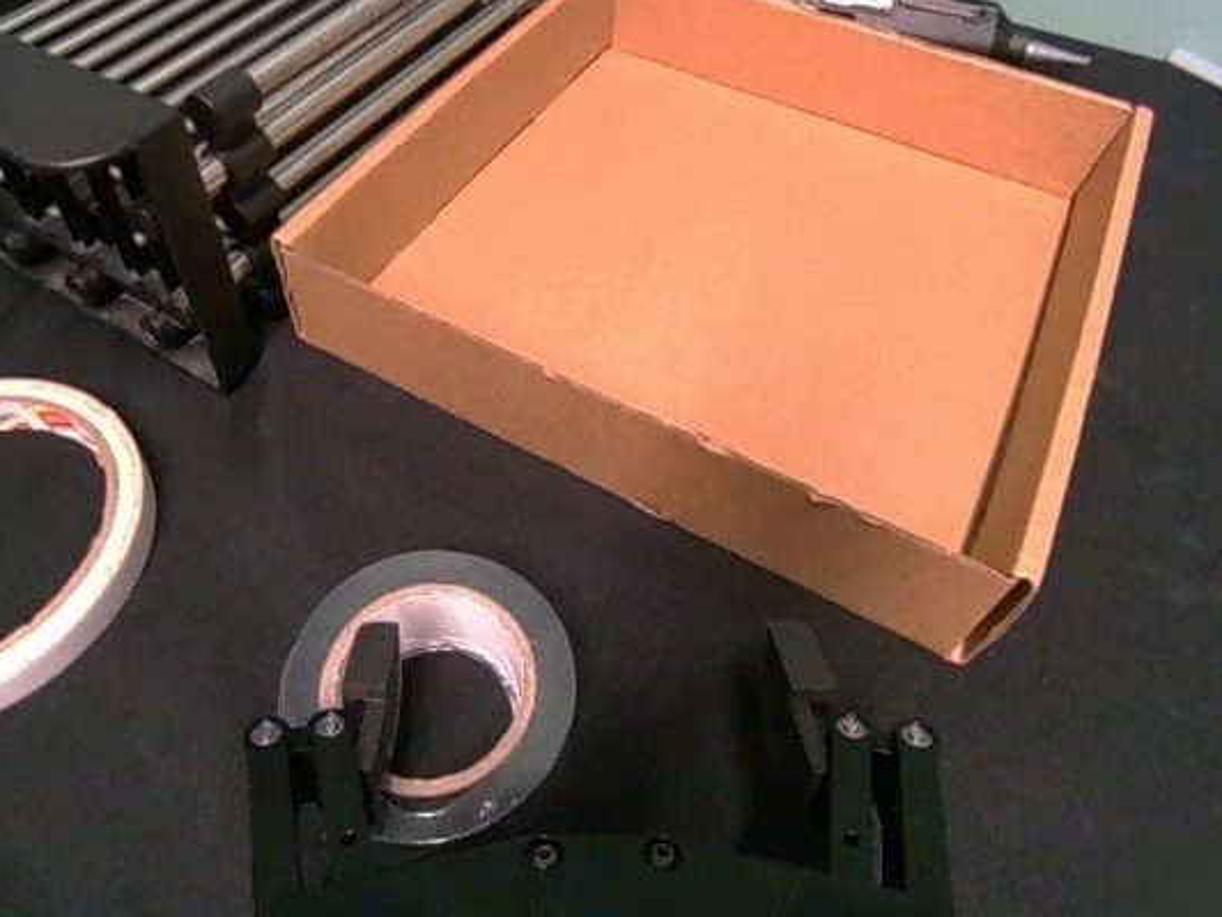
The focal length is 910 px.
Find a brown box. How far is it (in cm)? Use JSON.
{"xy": [768, 263], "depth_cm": 29.7}
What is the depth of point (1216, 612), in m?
0.22
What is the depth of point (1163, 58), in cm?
38.7
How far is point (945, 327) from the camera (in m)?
0.28
